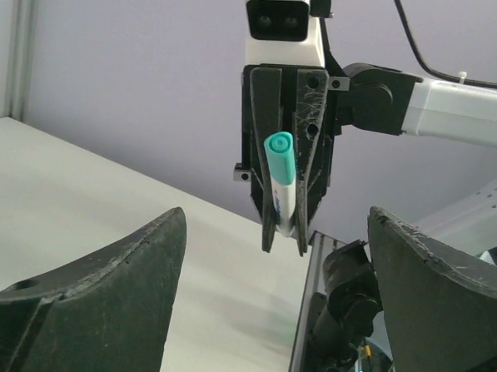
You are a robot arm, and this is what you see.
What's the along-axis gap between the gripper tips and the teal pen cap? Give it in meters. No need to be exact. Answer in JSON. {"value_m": 0.03}
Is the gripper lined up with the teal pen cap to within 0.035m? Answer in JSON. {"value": true}
